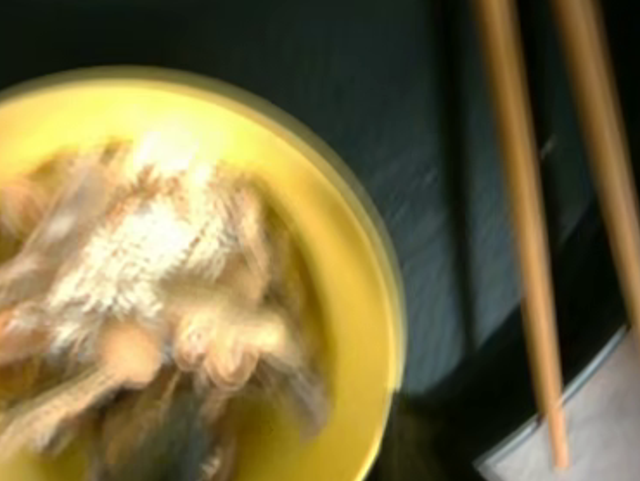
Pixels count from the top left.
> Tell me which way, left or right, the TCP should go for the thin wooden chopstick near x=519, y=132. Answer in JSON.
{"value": "right"}
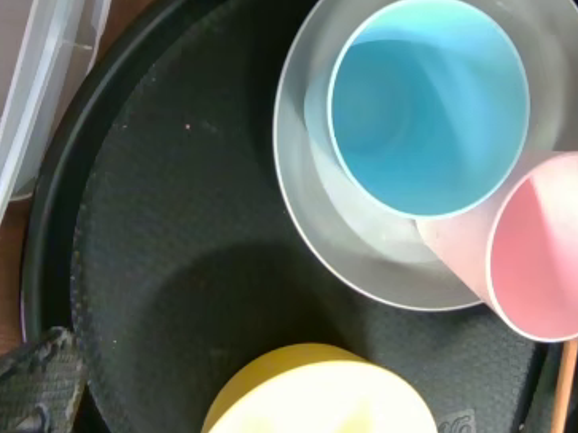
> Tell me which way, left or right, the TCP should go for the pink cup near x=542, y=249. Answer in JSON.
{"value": "right"}
